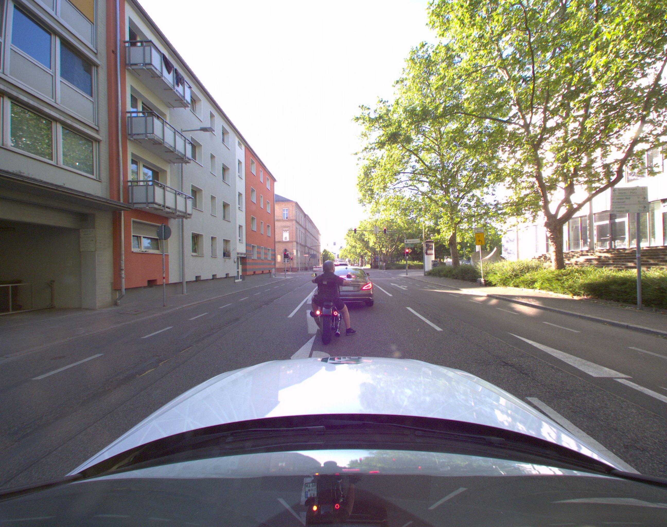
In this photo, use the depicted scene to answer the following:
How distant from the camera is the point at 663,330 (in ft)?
17.4

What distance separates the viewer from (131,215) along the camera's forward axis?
401 inches

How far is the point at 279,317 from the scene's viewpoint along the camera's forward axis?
7.36 metres

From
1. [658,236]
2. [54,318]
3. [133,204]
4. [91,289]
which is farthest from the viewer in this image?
[658,236]

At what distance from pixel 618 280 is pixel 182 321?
13.8 metres

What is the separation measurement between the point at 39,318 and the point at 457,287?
57.4ft

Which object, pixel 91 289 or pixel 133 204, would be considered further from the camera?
pixel 133 204

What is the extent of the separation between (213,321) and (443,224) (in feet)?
55.6

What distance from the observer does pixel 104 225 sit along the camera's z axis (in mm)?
9181

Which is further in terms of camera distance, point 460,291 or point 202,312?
point 460,291

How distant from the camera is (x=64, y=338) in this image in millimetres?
5856

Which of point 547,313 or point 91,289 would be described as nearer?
point 547,313

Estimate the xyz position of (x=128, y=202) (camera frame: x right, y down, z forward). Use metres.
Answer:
(-8.39, -2.35, 9.98)

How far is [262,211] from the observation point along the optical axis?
1057 inches

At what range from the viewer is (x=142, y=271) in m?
10.7

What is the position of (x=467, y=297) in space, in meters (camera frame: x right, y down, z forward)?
(5.72, 1.54, 11.02)

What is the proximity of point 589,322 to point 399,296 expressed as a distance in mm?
6094

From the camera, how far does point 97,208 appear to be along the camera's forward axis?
28.6 feet

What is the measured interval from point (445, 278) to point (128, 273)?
20.9 metres

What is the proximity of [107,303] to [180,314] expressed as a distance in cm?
334

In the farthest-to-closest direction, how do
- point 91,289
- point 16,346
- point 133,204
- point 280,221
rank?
point 280,221
point 133,204
point 91,289
point 16,346

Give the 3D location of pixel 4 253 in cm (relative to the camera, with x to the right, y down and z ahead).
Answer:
(-1219, -30, 911)

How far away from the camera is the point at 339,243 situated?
52.0 metres
